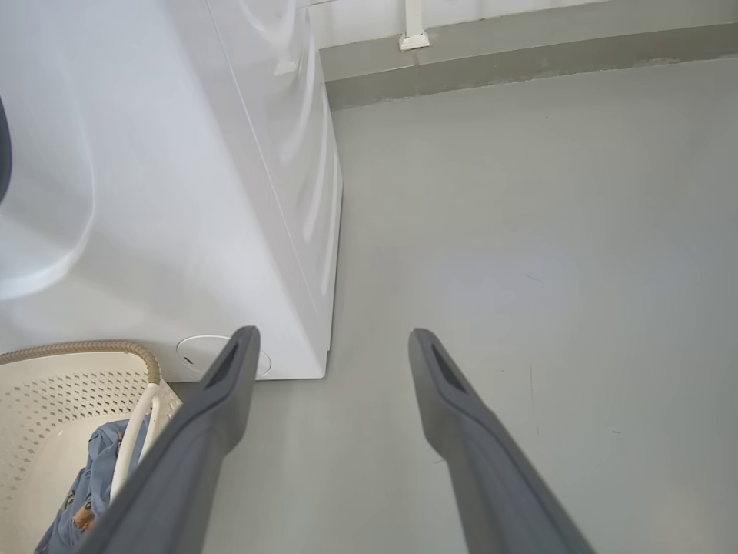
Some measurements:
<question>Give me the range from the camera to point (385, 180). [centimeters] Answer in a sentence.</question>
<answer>Along the camera's viewing axis, point (385, 180) is 69.8 cm out.</answer>
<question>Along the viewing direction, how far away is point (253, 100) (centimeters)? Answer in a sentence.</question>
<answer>In camera coordinates, point (253, 100) has a depth of 26.3 cm.</answer>
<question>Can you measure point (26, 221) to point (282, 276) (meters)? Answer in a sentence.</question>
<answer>The straight-line distance between point (26, 221) and point (282, 276) is 0.217 m.</answer>
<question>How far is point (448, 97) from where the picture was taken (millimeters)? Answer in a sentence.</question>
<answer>In camera coordinates, point (448, 97) has a depth of 855 mm.</answer>
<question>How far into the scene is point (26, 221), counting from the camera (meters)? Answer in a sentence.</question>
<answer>Seen from the camera, point (26, 221) lies at a depth of 0.271 m.</answer>
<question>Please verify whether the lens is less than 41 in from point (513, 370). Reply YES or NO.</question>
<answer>YES</answer>
